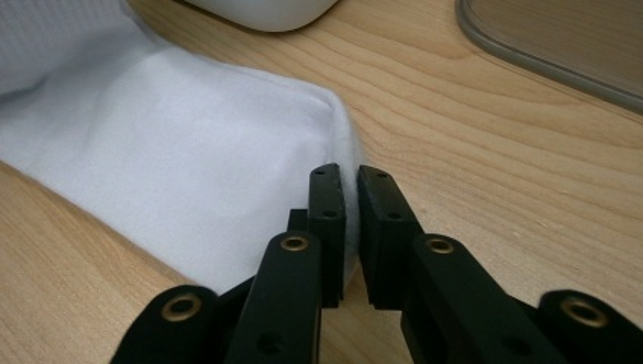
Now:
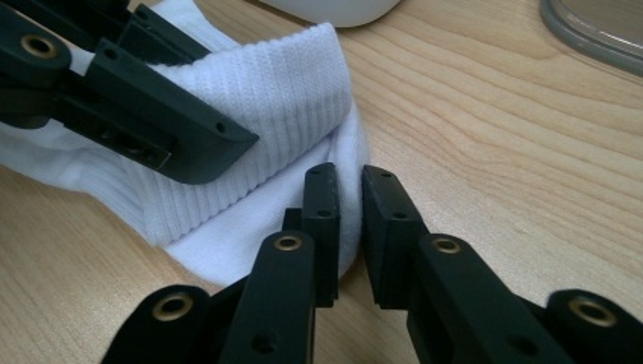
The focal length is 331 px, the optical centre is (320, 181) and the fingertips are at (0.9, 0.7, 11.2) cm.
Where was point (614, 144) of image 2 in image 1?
[510, 133]
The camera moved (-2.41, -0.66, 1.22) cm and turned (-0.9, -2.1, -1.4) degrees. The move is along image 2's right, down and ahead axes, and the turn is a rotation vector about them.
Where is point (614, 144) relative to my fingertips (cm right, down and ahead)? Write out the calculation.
Match in image 1: (510, 133)
Lens distortion: small
Corrected for the turn = (510, 133) rotated by (0.9, 2.1, 1.4) degrees = (528, 131)
Shift in x = 528 - 614 = -86 px
Pixels from centre = 528 - 320 = 208 px
Depth = (focal length × move right - pixels from centre × move ahead) / shift = (331 × (-2.41) - 208 × 1.22) / (-86) = (-797.71 - 253.76) / (-86) = -1051.47 / (-86) = 12.2 cm
Right of the camera ≈ 11.0 cm
Down from the camera ≈ -1.4 cm
From the fingertips = (right, down, depth) - fingertips = (11.0, -1.4, 12.2) - (0.9, 0.7, 11.2) = (10.1, -2.1, 1.0) cm
Between the fingers? no
